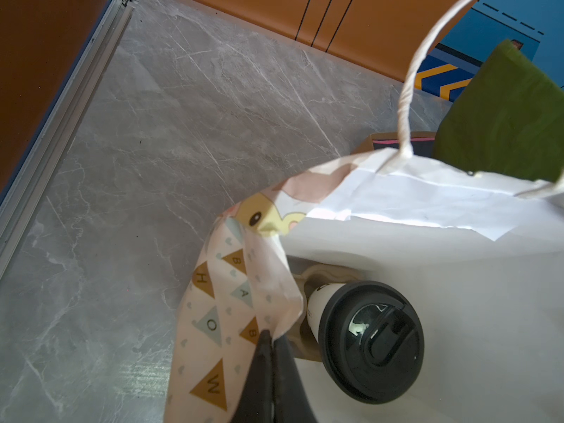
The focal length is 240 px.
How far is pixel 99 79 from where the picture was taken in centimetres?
33.3

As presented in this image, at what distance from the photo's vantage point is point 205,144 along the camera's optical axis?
0.35m

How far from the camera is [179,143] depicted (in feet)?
1.12

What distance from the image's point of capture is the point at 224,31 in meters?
0.43

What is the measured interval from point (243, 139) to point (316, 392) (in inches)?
12.73

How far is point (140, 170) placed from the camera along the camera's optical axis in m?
0.31

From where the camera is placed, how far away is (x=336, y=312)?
8.17 inches

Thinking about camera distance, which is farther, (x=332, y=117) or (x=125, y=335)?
(x=332, y=117)

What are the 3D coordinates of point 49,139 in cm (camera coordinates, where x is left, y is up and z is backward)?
(31.6, 9.2, -30.9)

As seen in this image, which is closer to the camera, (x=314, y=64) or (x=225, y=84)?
(x=225, y=84)

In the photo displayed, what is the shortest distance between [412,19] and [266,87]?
313mm

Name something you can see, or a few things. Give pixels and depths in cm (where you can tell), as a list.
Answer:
- black lid (372,340): 20.2 cm
- white cup (316,303)
- patterned paper bag (456,293)

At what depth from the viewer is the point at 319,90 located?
46.0 centimetres

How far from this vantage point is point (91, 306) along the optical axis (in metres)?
0.26

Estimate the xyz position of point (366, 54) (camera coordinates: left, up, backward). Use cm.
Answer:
(-18.5, 32.8, -52.9)

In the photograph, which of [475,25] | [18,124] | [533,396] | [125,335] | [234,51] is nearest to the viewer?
[533,396]

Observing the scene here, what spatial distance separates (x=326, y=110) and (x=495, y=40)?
368 millimetres

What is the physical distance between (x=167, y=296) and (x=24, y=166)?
0.25 m
